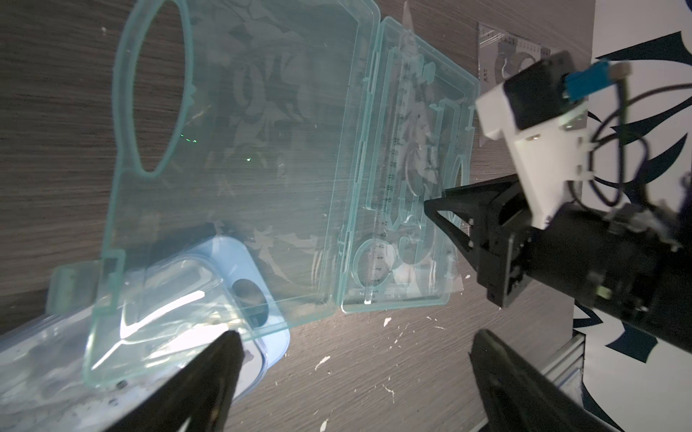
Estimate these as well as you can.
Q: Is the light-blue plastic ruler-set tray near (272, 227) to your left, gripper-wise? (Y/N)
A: Y
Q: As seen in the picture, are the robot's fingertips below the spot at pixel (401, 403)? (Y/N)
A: N
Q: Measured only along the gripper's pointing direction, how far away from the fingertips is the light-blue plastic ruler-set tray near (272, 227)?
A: 10.3cm
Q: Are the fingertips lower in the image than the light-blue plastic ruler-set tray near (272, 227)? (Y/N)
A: Y
